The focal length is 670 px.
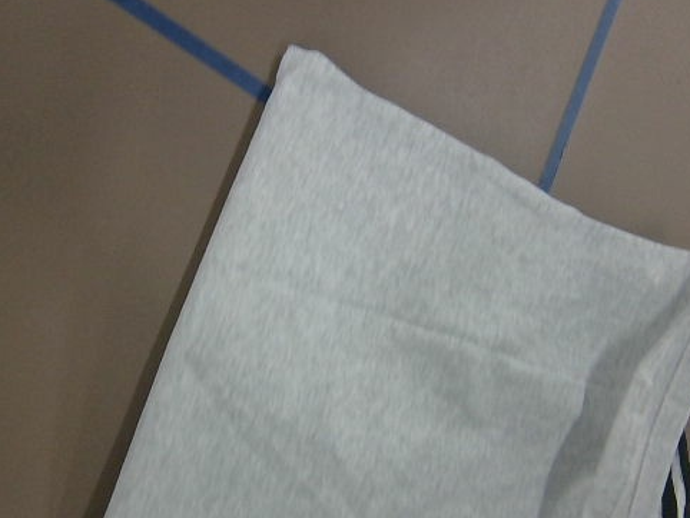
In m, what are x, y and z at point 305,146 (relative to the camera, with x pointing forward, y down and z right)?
(0.345, -0.058, -0.020)

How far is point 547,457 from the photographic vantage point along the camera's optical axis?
37.3cm

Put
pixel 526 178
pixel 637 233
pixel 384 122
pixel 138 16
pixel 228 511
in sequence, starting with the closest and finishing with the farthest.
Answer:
pixel 228 511 → pixel 138 16 → pixel 384 122 → pixel 526 178 → pixel 637 233

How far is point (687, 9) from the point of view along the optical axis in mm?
493

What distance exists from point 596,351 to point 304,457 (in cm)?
19.0

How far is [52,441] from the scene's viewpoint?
0.935 feet

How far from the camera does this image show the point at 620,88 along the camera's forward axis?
1.492 feet

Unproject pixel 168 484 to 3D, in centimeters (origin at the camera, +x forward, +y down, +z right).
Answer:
(28.8, 10.0, -7.9)

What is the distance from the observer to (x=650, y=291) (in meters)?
0.413

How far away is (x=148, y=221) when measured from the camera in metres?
0.316

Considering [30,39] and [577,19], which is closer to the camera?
[30,39]

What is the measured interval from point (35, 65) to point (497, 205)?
0.248m

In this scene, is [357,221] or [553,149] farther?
[553,149]

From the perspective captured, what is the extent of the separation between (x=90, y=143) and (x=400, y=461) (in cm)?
21.7

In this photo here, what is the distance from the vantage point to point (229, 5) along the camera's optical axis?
348mm

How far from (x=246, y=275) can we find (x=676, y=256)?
0.274 m

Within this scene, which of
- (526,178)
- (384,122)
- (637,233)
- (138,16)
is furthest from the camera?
(637,233)

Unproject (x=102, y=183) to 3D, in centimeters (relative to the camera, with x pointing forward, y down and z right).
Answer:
(31.1, -3.5, -11.4)

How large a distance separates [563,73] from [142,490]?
13.69 inches

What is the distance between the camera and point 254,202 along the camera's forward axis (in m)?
0.328

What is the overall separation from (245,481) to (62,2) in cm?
24.0

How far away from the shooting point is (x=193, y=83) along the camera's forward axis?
1.097ft
